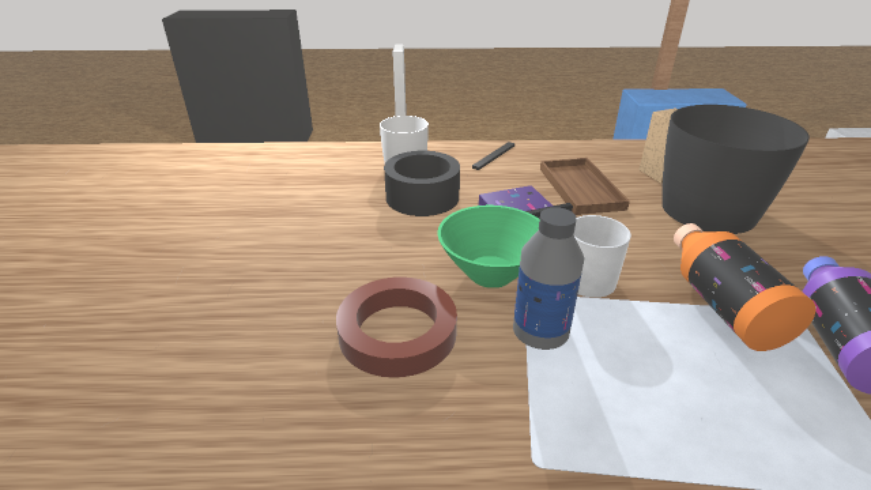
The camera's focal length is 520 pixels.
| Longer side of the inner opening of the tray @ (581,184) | 13.4 centimeters |
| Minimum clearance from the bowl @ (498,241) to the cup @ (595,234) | 1.6 centimeters |
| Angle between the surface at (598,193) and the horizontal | 1° |
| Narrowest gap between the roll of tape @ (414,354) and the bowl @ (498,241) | 3.0 centimeters |
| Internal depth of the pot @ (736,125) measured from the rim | 11.7 centimeters |
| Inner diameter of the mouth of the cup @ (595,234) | 5.8 centimeters |
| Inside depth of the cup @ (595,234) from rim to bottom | 5.7 centimeters |
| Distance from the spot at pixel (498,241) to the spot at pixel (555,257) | 16.6 centimeters |
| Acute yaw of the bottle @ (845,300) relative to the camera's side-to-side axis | 80° |
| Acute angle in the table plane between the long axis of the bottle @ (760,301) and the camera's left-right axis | 80° |
